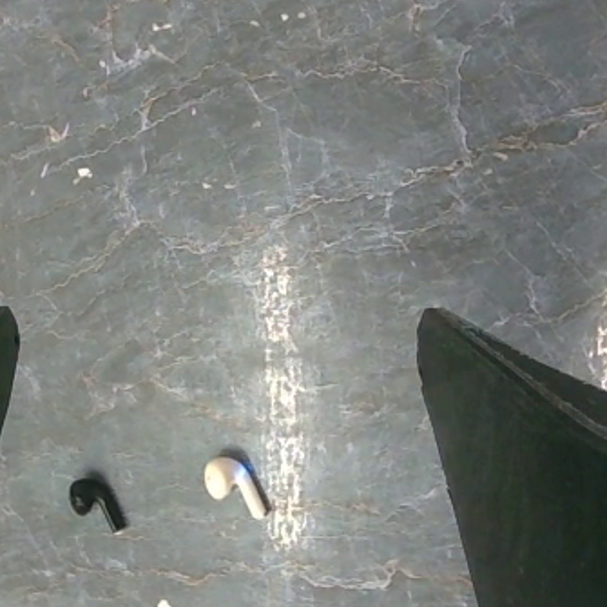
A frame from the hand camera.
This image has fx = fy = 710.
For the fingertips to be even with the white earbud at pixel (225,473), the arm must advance 0.03 meters.
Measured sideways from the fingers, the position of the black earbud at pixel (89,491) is 0.06 meters left.
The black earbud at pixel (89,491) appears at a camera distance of 0.33 meters.
